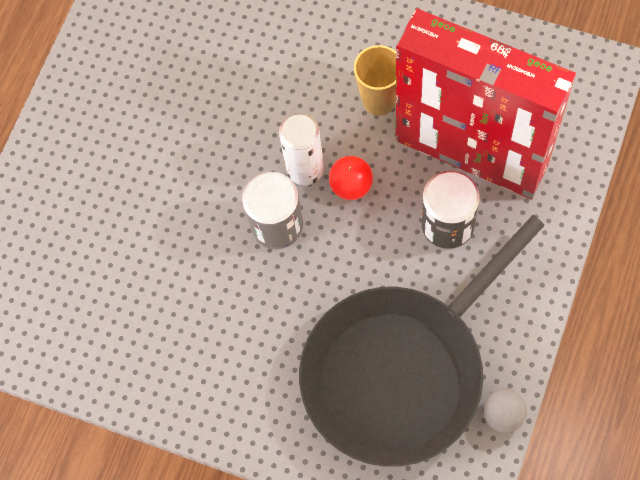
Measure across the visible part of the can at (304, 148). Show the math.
True span ≈ 5.1 cm
Edges: (283, 153), (320, 145)
Span in pixels = √((320 − 283)² + (153 − 145)²) = 38 px
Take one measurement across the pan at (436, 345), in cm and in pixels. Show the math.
True span ≈ 19.2 cm
Edges: (412, 289), (470, 421)
Span in pixels = √((470 − 412)² + (421 − 289)²) = 144 px
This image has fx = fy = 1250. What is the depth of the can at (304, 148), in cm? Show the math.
Distance from the camera = focal length × true span / span in pixels = 1250 × 5.1 / 38 = 167.8 cm
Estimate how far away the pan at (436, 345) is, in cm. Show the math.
Distance from the camera = focal length × true span / span in pixels = 1250 × 19.2 / 144 = 166.7 cm
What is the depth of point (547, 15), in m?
2.736
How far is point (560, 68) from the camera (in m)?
1.491
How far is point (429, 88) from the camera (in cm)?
157.7
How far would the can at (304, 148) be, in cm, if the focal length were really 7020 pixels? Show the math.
Distance from the camera = focal length × true span / span in pixels = 7020 × 5.1 / 38 = 942.2 cm
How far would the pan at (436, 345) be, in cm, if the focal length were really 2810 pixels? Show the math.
Distance from the camera = focal length × true span / span in pixels = 2810 × 19.2 / 144 = 374.7 cm
